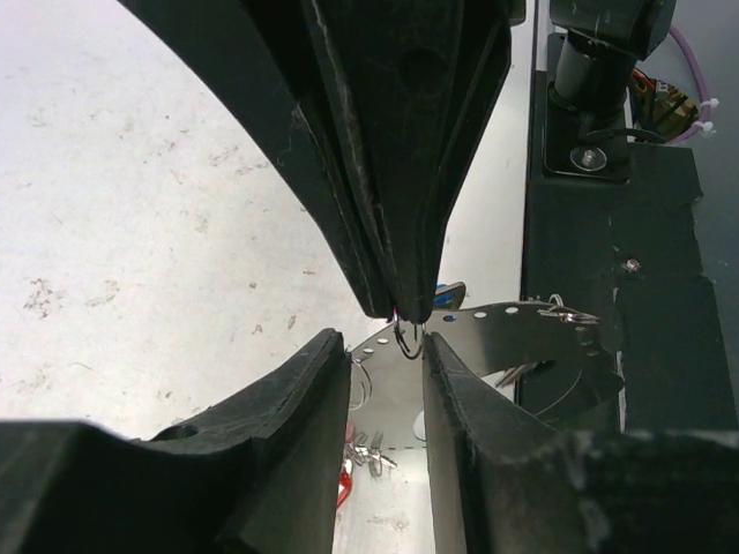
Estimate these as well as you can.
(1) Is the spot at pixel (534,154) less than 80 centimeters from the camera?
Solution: yes
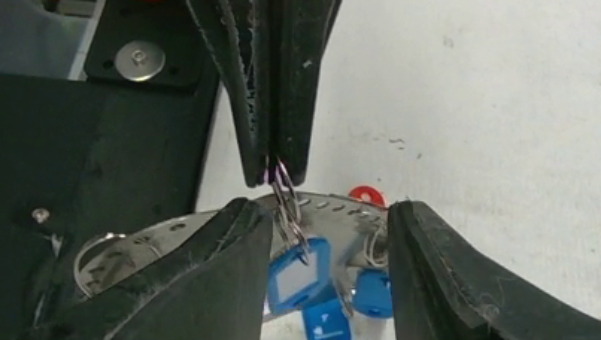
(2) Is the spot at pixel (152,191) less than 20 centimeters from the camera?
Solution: no
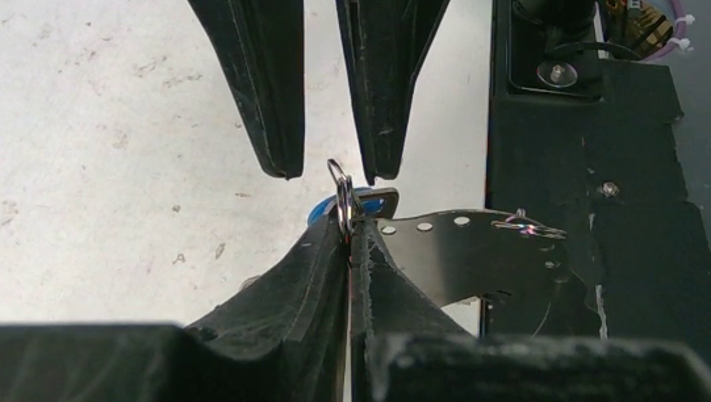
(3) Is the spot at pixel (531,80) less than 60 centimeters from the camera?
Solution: yes
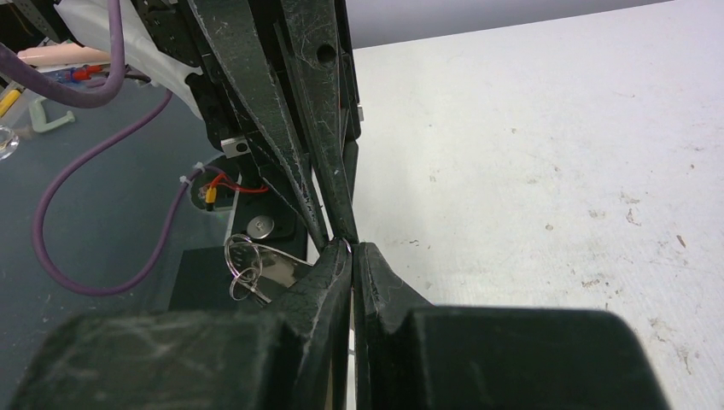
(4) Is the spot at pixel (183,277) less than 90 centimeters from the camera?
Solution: yes
